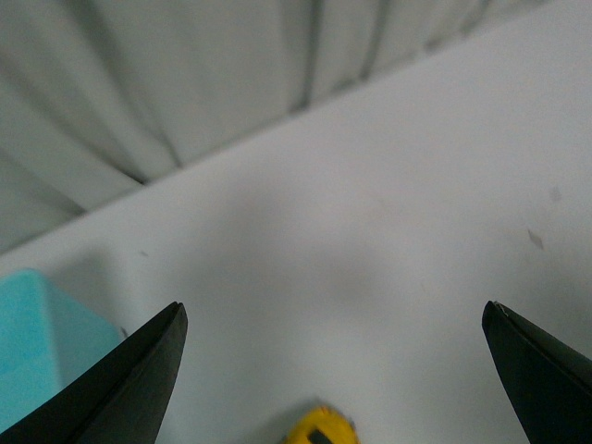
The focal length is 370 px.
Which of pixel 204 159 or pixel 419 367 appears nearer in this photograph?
pixel 419 367

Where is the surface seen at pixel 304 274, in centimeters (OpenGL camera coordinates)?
(0.8, -4.2, -33.4)

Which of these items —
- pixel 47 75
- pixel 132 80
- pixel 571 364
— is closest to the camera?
pixel 571 364

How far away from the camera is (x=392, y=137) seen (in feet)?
1.330

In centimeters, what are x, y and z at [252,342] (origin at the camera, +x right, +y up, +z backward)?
(-3.5, -9.6, -30.6)

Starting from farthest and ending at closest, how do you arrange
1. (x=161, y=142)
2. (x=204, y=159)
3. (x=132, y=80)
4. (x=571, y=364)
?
(x=204, y=159), (x=161, y=142), (x=132, y=80), (x=571, y=364)

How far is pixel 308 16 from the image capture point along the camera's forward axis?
29.8 cm

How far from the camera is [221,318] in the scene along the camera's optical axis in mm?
318

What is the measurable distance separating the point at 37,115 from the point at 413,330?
318 millimetres

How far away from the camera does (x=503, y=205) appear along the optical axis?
0.352 meters

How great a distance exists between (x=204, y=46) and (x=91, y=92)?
8.6 centimetres

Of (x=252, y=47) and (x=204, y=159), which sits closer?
(x=252, y=47)

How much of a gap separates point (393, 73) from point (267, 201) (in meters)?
0.220

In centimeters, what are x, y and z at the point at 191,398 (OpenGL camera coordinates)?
(-8.1, -13.4, -28.8)

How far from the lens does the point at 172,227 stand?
367mm

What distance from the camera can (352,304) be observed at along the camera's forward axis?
317 mm

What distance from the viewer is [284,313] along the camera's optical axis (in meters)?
0.317

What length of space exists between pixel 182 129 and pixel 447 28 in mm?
315

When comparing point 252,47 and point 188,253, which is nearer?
point 252,47

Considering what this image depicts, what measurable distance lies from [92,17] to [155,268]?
20.8 cm

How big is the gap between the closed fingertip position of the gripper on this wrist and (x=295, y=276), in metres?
0.233

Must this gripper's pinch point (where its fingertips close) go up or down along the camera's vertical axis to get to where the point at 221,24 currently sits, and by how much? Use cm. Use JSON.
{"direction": "up", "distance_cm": 16.6}

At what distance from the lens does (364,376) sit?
287 mm

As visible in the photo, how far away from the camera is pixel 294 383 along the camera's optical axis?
288 millimetres

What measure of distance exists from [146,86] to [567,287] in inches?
14.85

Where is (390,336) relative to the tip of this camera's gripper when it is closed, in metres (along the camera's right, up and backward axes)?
(0.069, -0.068, -0.200)

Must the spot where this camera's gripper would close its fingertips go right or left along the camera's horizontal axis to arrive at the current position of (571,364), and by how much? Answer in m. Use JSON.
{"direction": "right", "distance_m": 0.047}
